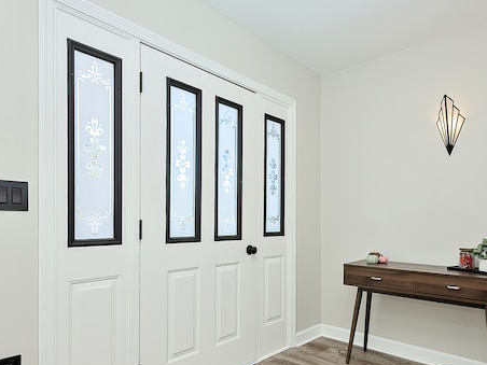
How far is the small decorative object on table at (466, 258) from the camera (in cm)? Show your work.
Edge pixels: (466, 248), (466, 269)
Physical span ≈ 15.7 cm
Span in pixels = 269 − 248 = 21 px
Focal length ≈ 340 px
Distance = focal length × physical span ÷ span in pixels = 340 × 15.7 ÷ 21 = 254.2 cm
